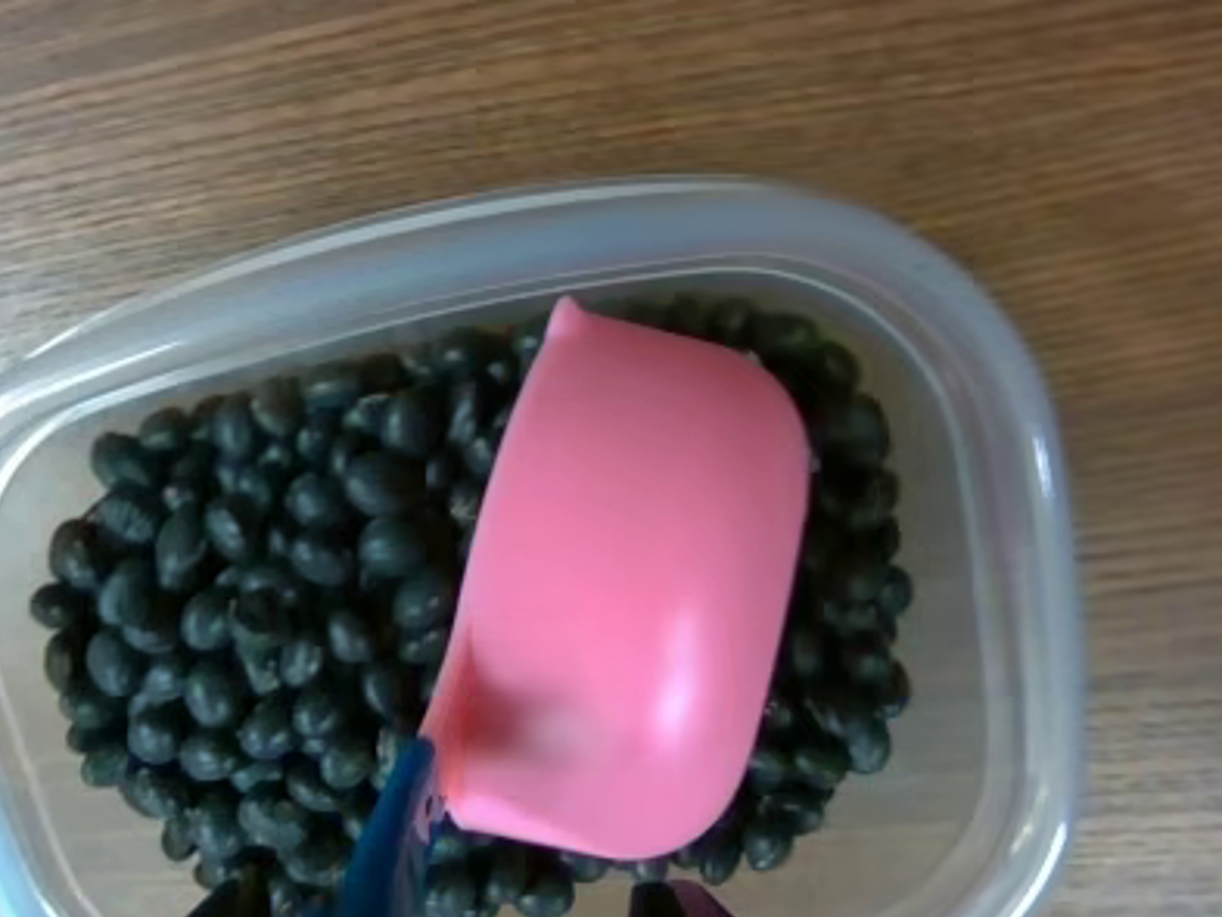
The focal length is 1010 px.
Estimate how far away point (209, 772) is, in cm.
15.8
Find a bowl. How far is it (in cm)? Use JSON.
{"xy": [921, 331], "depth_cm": 12.2}
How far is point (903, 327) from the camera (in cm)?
12.3
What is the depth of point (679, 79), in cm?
18.1
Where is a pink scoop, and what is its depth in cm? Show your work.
Location: (595, 704)
Endpoints: (558, 845), (693, 344)
Apparent size = sqrt((693 - 558)^2 + (845 - 344)^2) = 519 px
Actual size ≈ 6.4 cm
Distance from the camera = focal length * actual size / apparent size = 1010 * 6.4 / 519 = 12.5 cm
